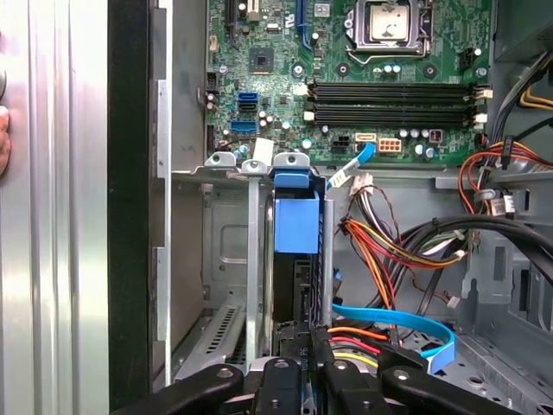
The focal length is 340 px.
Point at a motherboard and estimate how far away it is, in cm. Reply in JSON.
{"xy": [323, 78], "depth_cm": 30.3}
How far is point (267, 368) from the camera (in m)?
0.110
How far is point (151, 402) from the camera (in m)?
0.092
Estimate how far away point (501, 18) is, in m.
0.298
